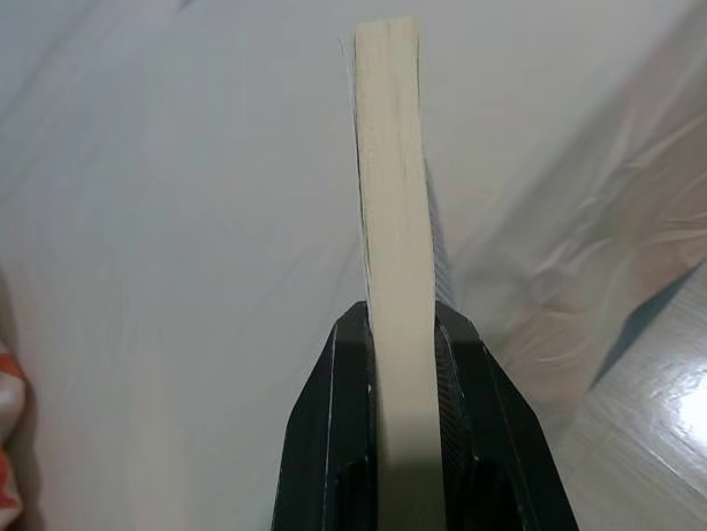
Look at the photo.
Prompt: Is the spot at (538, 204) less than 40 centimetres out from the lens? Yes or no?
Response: Yes.

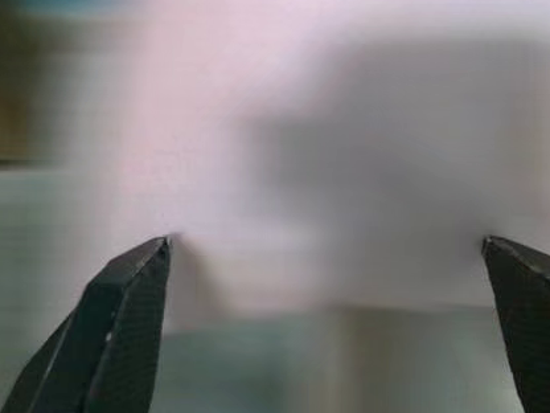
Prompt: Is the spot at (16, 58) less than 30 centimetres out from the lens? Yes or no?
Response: No.

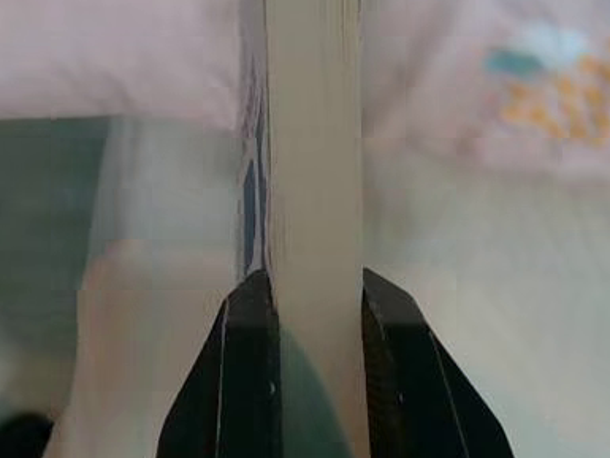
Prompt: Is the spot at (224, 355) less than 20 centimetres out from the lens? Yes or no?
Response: Yes.

